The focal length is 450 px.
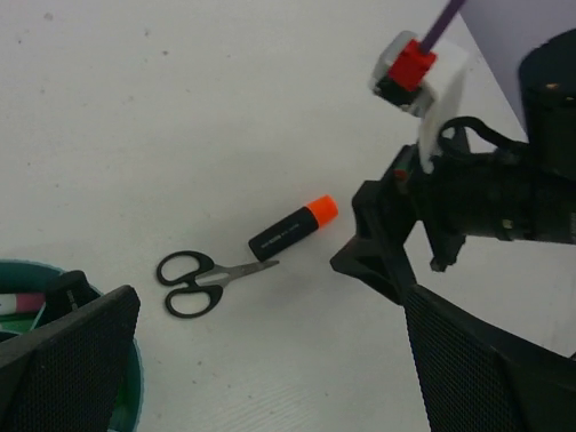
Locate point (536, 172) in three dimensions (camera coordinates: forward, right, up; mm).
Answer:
(256, 143, 25)

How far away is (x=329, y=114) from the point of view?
537 millimetres

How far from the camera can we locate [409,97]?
0.261 m

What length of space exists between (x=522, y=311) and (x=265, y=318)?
1.163ft

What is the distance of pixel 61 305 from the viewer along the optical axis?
0.806ft

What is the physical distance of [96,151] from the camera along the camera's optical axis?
39.6 cm

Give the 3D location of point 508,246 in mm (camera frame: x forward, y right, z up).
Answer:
(591, 295, -41)

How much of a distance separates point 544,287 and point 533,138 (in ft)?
1.468

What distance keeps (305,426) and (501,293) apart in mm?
317

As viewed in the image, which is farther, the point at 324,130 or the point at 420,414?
the point at 324,130

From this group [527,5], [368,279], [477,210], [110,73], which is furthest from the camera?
[527,5]

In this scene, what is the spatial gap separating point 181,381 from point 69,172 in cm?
19.9

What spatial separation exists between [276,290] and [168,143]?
0.571 ft

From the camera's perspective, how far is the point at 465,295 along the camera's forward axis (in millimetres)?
523

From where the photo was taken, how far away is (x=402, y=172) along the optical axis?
277 millimetres

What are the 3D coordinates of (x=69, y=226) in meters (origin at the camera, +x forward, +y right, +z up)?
(0.362, -0.178, -0.009)

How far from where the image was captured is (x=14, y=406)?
0.270 ft

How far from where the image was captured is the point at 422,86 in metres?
0.255

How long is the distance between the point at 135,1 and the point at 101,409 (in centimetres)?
46.5

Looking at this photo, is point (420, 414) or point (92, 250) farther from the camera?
point (420, 414)

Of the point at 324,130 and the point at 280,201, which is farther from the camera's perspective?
the point at 324,130

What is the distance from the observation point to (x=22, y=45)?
0.404 m

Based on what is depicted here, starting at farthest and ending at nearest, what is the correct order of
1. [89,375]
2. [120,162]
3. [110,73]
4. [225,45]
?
[225,45] → [110,73] → [120,162] → [89,375]
